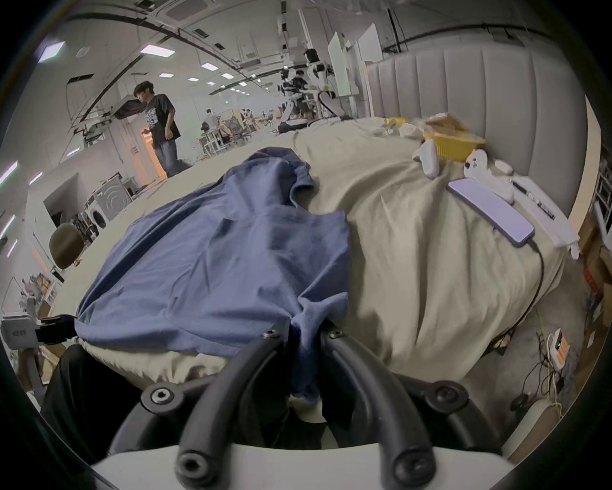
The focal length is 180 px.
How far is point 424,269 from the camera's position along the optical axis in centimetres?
14.9

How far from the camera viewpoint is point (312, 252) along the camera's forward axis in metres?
0.170

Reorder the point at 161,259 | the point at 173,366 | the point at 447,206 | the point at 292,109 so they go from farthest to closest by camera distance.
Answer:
the point at 292,109 > the point at 161,259 > the point at 447,206 > the point at 173,366

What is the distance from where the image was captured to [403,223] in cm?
19.9

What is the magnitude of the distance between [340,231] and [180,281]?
0.651 feet

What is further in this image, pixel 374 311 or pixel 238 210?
pixel 238 210

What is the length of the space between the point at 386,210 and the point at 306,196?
129 millimetres

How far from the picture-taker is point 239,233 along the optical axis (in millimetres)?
223

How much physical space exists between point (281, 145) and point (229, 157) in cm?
28.0

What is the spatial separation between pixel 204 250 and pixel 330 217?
165mm

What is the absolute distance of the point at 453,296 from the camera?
0.122 metres

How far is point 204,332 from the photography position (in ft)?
0.426

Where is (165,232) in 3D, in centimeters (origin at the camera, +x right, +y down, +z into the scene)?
(-29.7, -2.5, 31.5)

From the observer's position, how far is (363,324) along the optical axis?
0.431 feet

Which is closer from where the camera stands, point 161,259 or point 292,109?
point 161,259

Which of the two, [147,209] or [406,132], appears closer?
[406,132]

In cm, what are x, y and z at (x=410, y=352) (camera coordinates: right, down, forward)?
(7.6, 7.8, 10.6)

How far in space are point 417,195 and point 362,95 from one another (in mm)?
3795

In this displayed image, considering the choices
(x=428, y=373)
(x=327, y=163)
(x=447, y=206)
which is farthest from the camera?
(x=327, y=163)

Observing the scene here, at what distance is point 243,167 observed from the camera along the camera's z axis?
1.288 feet

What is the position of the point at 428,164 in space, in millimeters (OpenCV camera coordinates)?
(235, -154, 281)

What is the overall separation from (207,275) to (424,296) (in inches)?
8.55

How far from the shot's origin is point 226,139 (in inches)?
206.20
